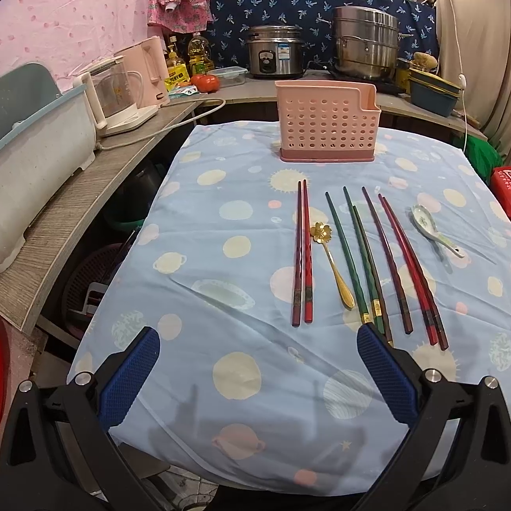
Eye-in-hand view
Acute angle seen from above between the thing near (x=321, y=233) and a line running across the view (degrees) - 77°
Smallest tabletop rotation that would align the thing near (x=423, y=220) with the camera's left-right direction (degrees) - 80°
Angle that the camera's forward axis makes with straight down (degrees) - 39°
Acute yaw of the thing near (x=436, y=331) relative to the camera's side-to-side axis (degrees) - 80°
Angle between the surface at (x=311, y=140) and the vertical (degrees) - 1°
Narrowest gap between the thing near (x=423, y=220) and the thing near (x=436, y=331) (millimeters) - 44mm
